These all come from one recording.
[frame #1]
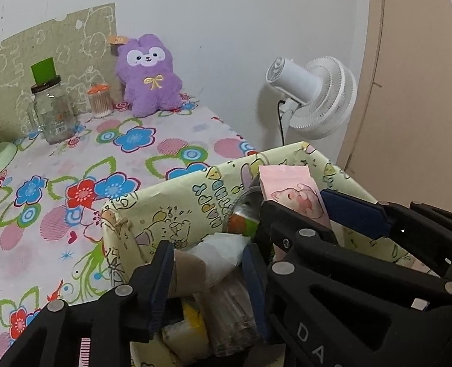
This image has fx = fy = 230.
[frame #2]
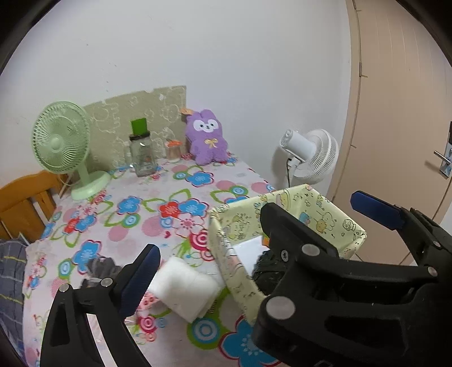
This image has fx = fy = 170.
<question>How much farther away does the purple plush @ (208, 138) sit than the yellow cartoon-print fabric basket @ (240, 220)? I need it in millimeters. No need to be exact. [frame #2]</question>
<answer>It's 308 millimeters deeper.</answer>
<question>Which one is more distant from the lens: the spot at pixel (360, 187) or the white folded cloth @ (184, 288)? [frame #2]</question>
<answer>The farther one is the spot at pixel (360, 187).</answer>
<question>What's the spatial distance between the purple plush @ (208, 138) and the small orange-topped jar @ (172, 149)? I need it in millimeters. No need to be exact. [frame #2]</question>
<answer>Straight line: 133 millimeters.</answer>
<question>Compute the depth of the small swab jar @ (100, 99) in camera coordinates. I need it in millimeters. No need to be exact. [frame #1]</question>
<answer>The depth is 467 millimeters.</answer>
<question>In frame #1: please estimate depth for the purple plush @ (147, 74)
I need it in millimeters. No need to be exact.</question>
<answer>Roughly 454 millimeters.</answer>
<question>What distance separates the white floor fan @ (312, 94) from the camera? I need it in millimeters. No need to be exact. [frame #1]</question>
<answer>637 millimeters or so.</answer>
